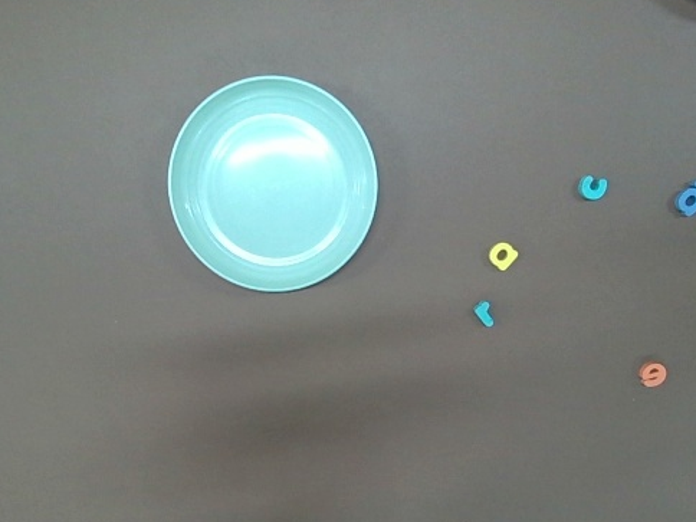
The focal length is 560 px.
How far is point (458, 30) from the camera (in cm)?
51.7
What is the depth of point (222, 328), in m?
0.578
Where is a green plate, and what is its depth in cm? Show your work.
Location: (273, 173)
Opposite edges: (272, 76), (272, 291)
Size in the image = 291 − 76 = 215 px
Actual size ≈ 19.7 cm
Distance from the camera = focal length × actual size ÷ size in the image = 560 × 19.7 ÷ 215 = 51.3 cm
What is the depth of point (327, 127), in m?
0.523
